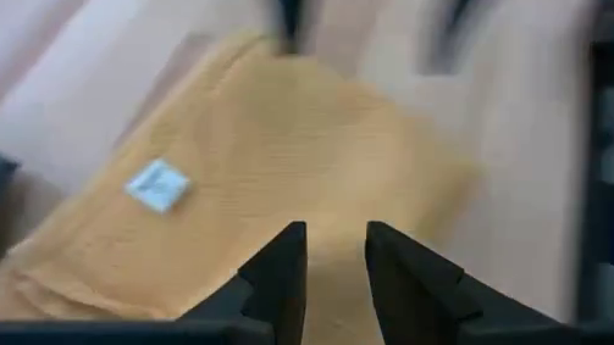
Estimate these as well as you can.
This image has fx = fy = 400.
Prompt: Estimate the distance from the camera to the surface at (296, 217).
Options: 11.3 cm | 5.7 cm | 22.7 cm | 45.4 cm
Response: 22.7 cm

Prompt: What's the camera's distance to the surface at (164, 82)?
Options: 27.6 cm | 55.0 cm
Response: 27.6 cm

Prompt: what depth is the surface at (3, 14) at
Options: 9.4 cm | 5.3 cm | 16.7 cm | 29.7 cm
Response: 29.7 cm

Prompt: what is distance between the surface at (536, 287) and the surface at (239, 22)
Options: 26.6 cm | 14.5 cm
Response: 26.6 cm

